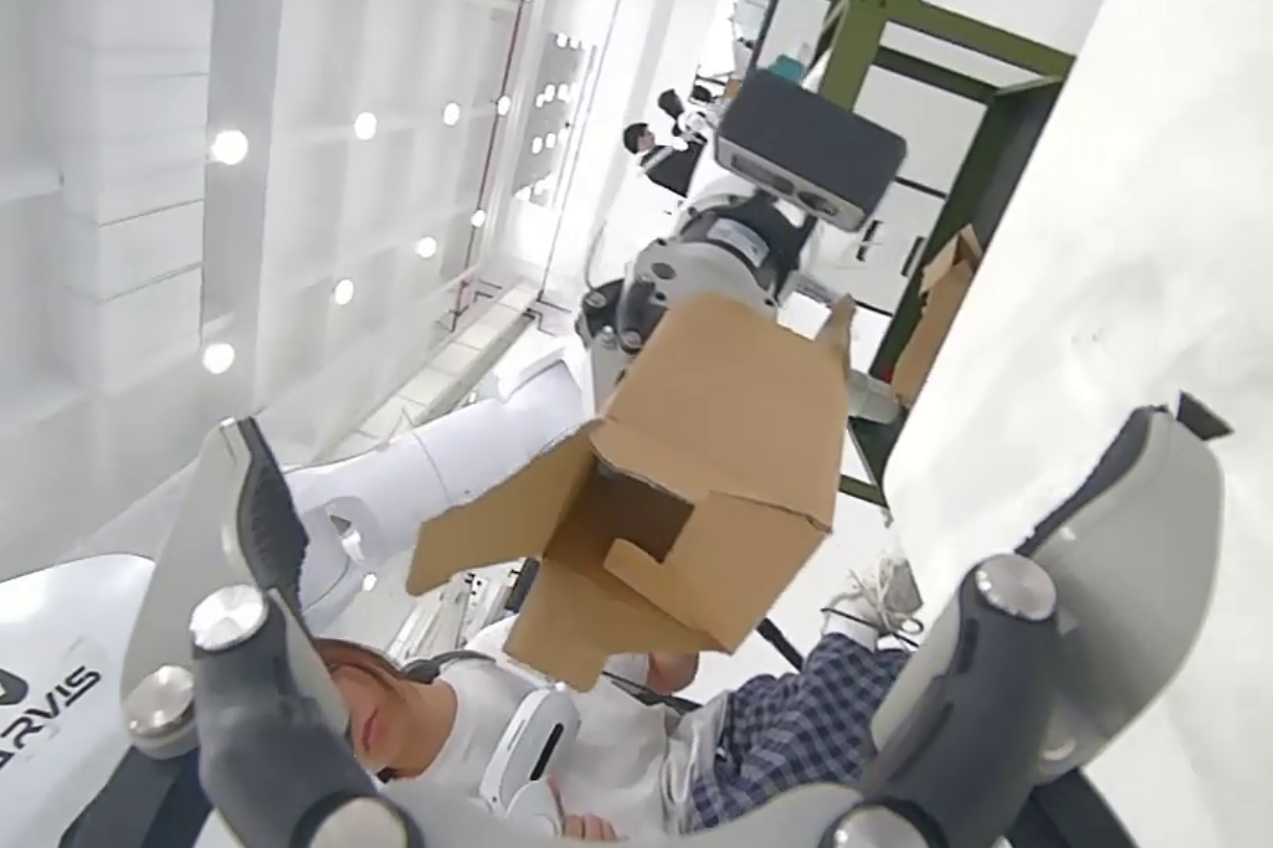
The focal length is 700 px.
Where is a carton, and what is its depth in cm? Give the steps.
Pixel: (726, 418)
Edges: (600, 415), (768, 608)
Size in pixels = sqrt((768 - 600)^2 + (608 - 415)^2) = 256 px
Actual size: about 8.9 cm
Depth = focal length * actual size / size in pixels = 700 * 8.9 / 256 = 24.3 cm
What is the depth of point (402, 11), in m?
5.475
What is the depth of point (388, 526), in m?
0.548
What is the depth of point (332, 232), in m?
5.505
